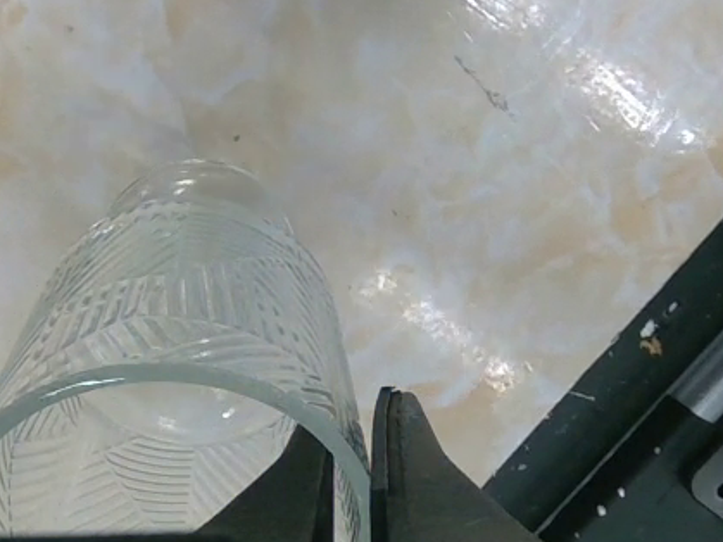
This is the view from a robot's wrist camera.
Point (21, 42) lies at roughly twenty-two centimetres from the camera.
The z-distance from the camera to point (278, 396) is eleven centimetres.
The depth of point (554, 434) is twenty-seven centimetres.
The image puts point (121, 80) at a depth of twenty-three centimetres.
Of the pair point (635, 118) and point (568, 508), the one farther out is point (568, 508).
